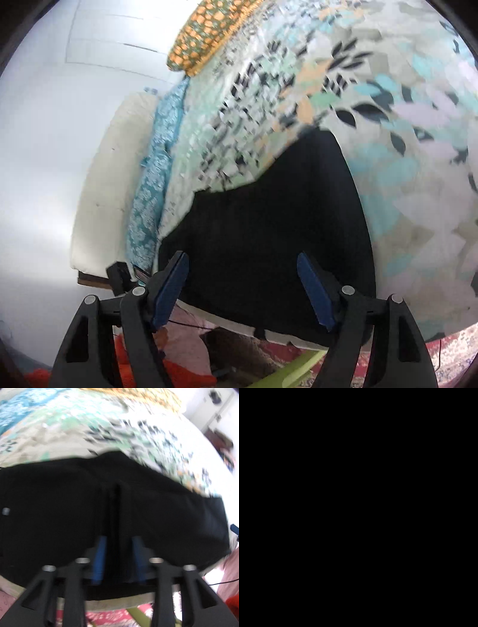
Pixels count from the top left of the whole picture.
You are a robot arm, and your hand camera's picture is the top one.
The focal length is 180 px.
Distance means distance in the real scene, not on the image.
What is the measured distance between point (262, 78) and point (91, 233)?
118.1 cm

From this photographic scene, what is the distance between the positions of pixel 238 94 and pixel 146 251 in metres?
0.792

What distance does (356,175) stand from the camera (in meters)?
0.143

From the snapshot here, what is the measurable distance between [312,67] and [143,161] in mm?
1261

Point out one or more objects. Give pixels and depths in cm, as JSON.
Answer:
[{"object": "leaf-print sheet", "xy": [388, 125], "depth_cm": 11.6}]

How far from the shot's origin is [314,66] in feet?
0.690

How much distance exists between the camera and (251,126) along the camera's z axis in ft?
1.106

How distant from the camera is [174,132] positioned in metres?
0.980

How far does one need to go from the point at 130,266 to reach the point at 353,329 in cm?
111.9

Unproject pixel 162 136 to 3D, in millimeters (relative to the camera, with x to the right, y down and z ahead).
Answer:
(-494, -427, 1016)

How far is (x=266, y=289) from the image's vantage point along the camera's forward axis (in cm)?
18.9

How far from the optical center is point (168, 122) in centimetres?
101.8

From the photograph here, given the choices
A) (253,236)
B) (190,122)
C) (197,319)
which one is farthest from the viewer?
(190,122)

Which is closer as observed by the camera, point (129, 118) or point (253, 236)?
point (253, 236)

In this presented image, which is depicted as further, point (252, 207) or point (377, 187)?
point (252, 207)

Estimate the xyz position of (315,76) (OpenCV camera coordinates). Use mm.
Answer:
(109, -191, 207)

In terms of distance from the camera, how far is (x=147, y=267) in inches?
31.52

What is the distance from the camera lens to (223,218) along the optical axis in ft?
0.974
